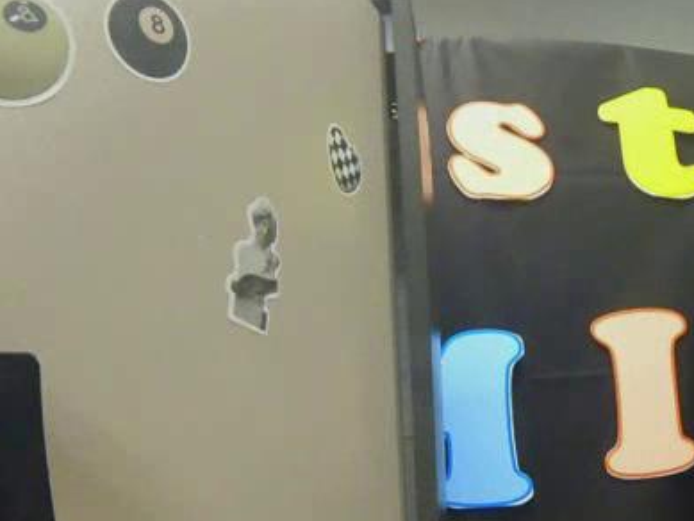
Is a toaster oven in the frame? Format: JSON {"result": false}
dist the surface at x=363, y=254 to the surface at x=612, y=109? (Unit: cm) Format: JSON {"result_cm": 90}
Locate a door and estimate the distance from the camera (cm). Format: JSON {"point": [111, 391], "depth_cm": 16}
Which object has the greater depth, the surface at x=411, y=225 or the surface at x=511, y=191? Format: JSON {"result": "surface at x=511, y=191"}
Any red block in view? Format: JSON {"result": false}
